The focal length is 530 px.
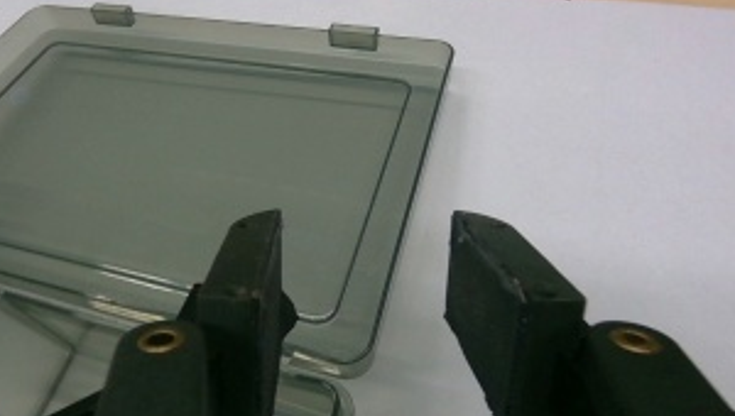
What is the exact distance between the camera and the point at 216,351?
7.1 centimetres

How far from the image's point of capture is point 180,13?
268mm

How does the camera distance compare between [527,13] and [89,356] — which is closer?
[89,356]

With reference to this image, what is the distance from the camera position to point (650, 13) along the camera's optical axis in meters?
0.238

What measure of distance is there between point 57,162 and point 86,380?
0.315ft

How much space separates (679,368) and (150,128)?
0.205 m

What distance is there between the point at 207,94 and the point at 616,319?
0.176 m

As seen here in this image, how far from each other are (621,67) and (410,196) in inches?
4.30

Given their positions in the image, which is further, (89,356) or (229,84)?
(229,84)

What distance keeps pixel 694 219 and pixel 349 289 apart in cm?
11.7

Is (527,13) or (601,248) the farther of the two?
(527,13)

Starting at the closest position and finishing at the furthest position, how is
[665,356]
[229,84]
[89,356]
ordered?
[665,356] → [89,356] → [229,84]

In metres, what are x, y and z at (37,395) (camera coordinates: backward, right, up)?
(-0.152, -0.100, -0.057)

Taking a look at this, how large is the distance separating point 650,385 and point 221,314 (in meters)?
0.053

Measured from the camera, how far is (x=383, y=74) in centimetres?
22.3

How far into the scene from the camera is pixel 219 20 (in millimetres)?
262

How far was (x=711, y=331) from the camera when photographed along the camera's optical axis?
0.534 ft

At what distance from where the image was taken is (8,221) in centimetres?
18.8

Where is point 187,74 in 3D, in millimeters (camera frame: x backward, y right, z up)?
(-233, -81, 60)

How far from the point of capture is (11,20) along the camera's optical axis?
0.277 m

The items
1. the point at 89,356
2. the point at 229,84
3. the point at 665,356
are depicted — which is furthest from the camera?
the point at 229,84

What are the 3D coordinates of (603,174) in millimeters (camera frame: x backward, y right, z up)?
(-196, 83, 12)

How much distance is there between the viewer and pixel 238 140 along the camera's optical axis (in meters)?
0.210
